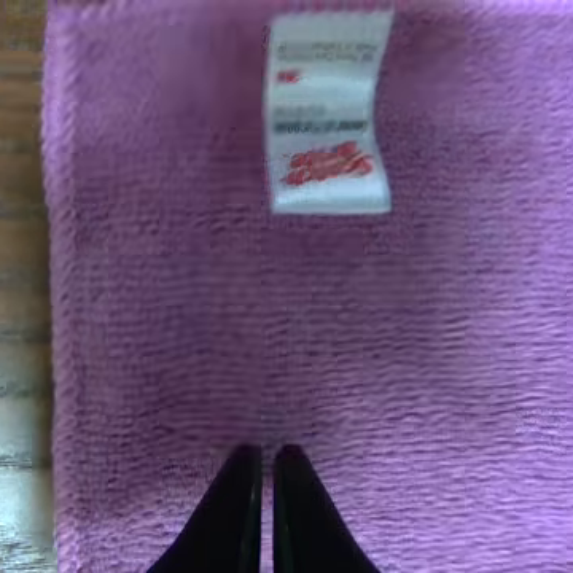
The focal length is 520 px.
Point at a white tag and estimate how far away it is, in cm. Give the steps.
Location: (330, 110)
Endpoints: (264, 111), (372, 112)
Apparent span = sqrt((372 - 264)^2 + (112 - 111)^2) = 108 px
Real span: about 2.1 cm
Depth = focal length * real span / apparent span = 520 * 2.1 / 108 = 10.1 cm
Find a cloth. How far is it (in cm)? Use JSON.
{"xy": [468, 350], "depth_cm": 10.4}
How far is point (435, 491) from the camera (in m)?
0.11
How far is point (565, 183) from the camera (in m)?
0.11
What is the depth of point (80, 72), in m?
0.09
